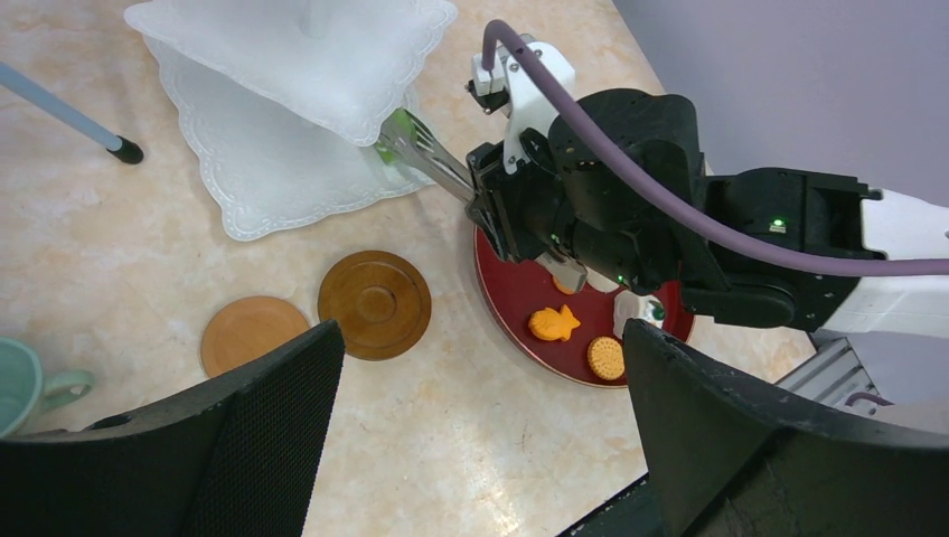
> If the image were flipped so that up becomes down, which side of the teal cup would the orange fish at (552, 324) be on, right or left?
right
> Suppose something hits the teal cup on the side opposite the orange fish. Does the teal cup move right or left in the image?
right
